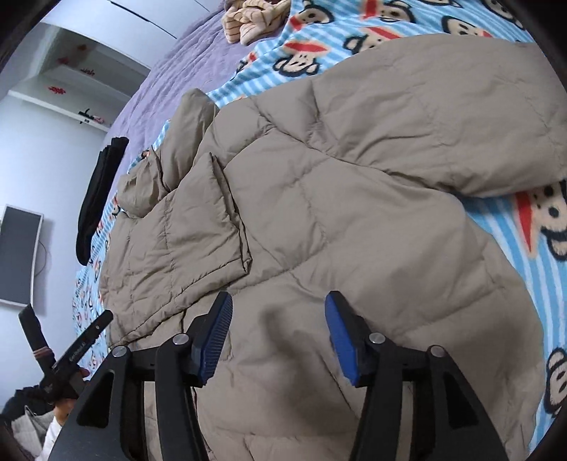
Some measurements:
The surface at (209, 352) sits 2.9 inches from the camera.
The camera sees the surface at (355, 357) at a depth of 2.6 inches.
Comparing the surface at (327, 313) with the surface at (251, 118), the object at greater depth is the surface at (251, 118).
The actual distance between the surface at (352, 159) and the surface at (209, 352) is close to 5.3 inches.
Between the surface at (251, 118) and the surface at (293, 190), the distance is 4.3 inches.
